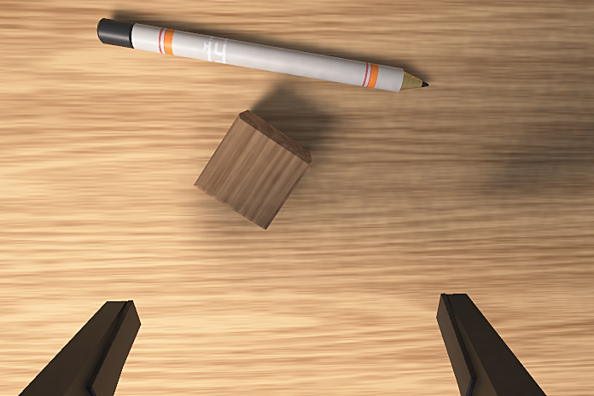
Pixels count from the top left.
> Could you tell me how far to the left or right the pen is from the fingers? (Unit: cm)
1.3 to the left
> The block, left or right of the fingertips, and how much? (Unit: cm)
1.2 to the left
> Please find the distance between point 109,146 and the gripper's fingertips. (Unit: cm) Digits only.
10.2
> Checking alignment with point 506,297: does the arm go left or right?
right
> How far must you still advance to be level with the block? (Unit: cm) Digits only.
2.8
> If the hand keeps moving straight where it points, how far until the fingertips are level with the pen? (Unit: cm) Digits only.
6.2
